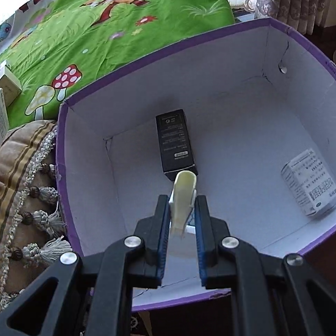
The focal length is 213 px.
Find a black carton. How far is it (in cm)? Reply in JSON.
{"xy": [174, 143], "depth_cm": 26.0}
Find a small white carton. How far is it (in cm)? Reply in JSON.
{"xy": [312, 183], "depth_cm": 20.4}
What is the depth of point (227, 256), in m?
0.07
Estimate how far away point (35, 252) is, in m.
0.11
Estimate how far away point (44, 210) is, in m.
0.16
